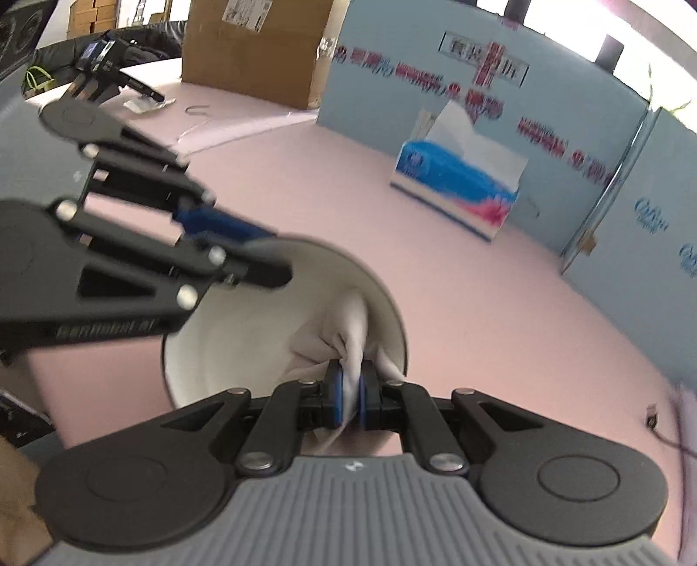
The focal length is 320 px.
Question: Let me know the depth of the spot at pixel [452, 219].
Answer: 0.393 m

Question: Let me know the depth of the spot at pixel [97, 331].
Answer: 0.071 m

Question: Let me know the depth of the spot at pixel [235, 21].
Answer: 0.491 m

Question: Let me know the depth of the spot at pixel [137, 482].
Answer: 0.042 m

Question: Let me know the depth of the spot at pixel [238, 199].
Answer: 0.310 m

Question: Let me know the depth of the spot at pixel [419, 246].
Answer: 0.330 m

